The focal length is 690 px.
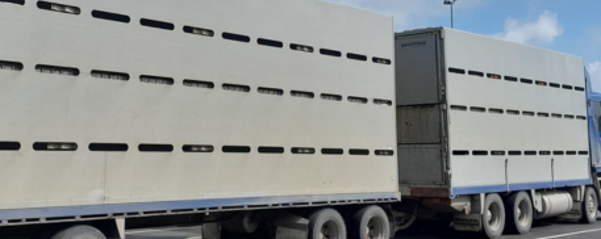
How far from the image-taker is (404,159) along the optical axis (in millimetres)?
13872

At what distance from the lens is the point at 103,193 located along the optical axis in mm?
7626

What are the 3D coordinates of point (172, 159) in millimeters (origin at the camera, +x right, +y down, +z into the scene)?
(-1569, 494, 8418)

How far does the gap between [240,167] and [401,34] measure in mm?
6242

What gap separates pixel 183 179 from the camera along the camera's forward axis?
8498 millimetres

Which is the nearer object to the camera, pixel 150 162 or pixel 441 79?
pixel 150 162

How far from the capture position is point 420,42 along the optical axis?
13709 millimetres

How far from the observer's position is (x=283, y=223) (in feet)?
34.2

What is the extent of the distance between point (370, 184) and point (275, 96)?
2.58 meters

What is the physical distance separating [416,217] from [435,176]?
1.26m

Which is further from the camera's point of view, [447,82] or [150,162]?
[447,82]

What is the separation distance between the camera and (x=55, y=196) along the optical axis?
7.22 meters

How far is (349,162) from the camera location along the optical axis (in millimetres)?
11080

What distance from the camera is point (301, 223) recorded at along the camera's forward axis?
10.4 m

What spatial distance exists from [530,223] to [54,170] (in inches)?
452

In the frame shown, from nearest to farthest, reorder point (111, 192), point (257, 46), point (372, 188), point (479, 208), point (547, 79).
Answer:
point (111, 192)
point (257, 46)
point (372, 188)
point (479, 208)
point (547, 79)

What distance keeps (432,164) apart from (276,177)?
4.54 metres

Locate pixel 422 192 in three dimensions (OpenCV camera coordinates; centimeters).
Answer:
(230, 138, 1339)

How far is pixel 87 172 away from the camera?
7.50 metres

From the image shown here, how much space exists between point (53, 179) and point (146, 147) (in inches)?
49.7

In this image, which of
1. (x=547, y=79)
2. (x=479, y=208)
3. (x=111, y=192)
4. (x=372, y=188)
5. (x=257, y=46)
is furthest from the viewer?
(x=547, y=79)

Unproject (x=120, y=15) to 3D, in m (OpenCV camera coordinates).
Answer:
(-2.12, -1.23, 7.96)
